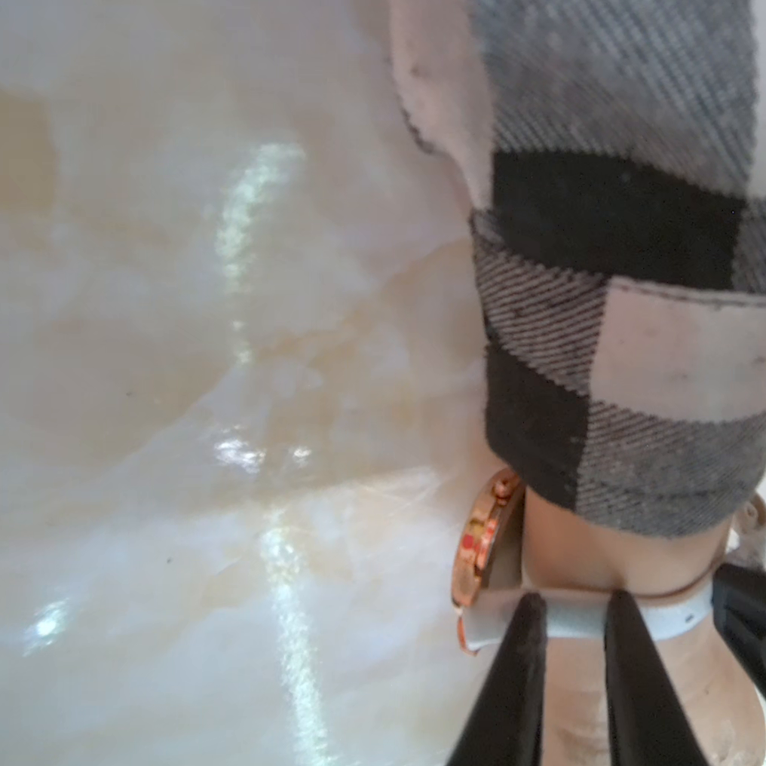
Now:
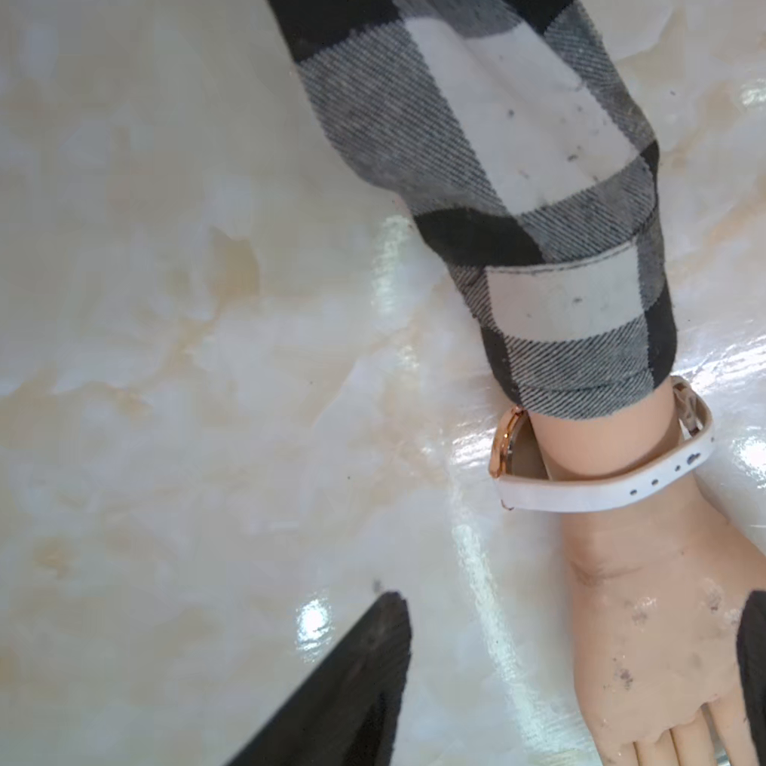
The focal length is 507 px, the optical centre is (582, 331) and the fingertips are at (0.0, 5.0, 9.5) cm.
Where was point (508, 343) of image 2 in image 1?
[597, 413]
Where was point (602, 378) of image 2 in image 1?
[730, 479]
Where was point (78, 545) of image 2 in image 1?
out of view
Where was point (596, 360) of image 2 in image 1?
[740, 452]
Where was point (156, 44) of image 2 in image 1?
out of view
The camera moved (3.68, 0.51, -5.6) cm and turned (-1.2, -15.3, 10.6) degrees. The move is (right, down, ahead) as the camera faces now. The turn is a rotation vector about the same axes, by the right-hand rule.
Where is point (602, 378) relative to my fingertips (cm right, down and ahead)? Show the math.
In image 1: (730, 479)
Lens distortion: small
Corrected for the turn = (730, 479) rotated by (1.2, 15.3, -10.6) degrees = (920, 439)
Parallax in x = 920 - 602 = 318 px
Pixels from centre = 920 - 582 = 338 px
Depth = (focal length · move right - pixels from centre · move ahead) / parallax = (507 · 3.68 - 338 · (-5.6)) / 318 = (1865.76 - (-1892.8)) / 318 = 3758.56 / 318 = 11.8 cm
Right of the camera = (x - centre x) · depth / focal length = (602 - 582) · 11.8 / 507 = 0.5 cm
Down from the camera = (y - centre y) · depth / focal length = (378 - 331) · 11.8 / 507 = 1.1 cm
Offset = (right, down, depth) - fingertips = (0.5, 1.1, 11.8) - (0.0, 5.0, 9.5) = (0.5, -3.9, 2.3) cm
Between the fingers? no
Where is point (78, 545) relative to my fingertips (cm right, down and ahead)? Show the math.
In image 1: out of view, so can't triangulate
Estimated depth ≈ 16.8 cm
Right of the camera ≈ -16.8 cm
Down from the camera ≈ 6.7 cm
Offset = (right, down, depth) - fingertips = (-16.8, 6.7, 16.8) - (0.0, 5.0, 9.5) = (-16.8, 1.7, 7.3) cm
Between the fingers? no
